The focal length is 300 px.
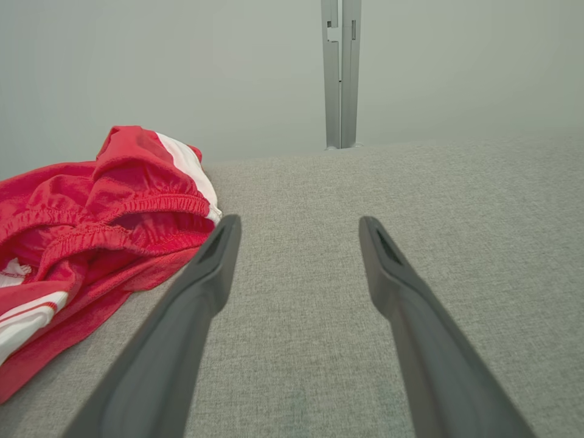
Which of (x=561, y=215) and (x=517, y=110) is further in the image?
(x=517, y=110)

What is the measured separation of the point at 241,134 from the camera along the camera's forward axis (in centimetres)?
68.4

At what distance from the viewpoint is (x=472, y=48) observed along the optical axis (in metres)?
0.599

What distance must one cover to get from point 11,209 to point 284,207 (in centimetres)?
22.2

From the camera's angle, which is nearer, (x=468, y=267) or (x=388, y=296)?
(x=388, y=296)

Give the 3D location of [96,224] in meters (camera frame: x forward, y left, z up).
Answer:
(0.214, 0.144, -0.004)

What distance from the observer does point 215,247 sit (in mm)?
90

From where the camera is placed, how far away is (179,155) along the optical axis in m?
0.301

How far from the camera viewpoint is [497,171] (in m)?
0.314

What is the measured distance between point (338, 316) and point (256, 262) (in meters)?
0.079

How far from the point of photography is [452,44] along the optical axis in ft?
1.945

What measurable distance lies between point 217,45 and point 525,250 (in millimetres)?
604

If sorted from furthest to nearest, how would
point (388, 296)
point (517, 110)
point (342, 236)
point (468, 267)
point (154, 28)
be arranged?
point (517, 110), point (154, 28), point (342, 236), point (468, 267), point (388, 296)

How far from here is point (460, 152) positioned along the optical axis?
36.5cm

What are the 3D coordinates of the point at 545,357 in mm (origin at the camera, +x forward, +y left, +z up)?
(164, -143, -78)

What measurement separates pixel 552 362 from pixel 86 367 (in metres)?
0.278

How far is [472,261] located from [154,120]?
0.669m

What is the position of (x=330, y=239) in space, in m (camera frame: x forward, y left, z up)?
(0.253, -0.032, -0.017)

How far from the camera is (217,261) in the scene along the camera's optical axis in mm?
83

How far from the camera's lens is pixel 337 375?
0.169 meters

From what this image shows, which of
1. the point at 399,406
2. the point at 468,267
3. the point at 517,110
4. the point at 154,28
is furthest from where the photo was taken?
the point at 517,110

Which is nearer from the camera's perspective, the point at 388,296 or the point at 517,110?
the point at 388,296

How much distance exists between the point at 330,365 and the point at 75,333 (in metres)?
0.171
